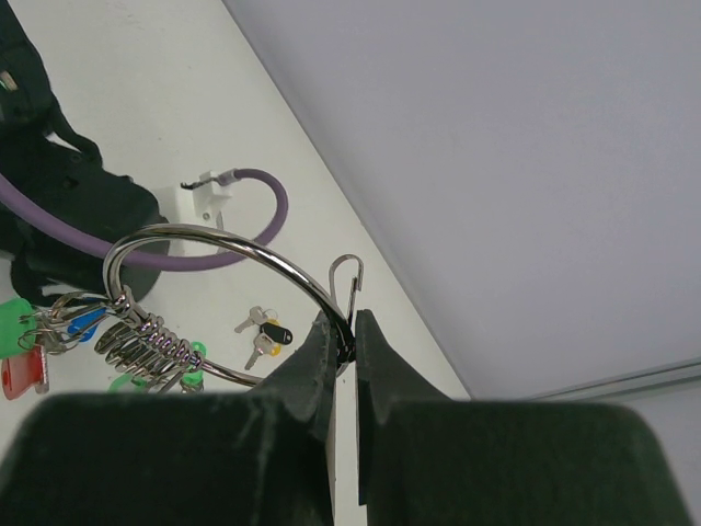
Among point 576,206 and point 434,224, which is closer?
point 576,206

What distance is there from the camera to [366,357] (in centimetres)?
9.7

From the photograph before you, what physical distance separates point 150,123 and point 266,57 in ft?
1.107

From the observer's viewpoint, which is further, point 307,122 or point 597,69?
point 307,122

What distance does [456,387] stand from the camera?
2.677 feet

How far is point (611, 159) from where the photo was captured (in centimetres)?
60.1

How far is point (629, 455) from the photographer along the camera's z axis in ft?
0.104

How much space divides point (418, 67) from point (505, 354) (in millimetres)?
531

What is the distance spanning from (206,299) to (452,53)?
20.24 inches

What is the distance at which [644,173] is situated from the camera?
589 mm

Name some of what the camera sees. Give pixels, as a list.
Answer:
- wire keyring (207,232)

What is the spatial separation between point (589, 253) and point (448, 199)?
23.9 centimetres

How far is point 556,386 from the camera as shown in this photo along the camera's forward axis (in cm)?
77.1

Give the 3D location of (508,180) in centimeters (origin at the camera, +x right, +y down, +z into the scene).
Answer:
(25.1, -13.8, 68.1)

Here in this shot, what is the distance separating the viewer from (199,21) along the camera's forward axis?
717 millimetres

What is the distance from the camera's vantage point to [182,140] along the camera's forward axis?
58.6 centimetres

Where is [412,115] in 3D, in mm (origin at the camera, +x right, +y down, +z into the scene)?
(102, -254, 718)

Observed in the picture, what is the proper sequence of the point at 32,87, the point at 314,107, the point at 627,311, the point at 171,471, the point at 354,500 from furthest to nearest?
the point at 314,107
the point at 627,311
the point at 354,500
the point at 32,87
the point at 171,471
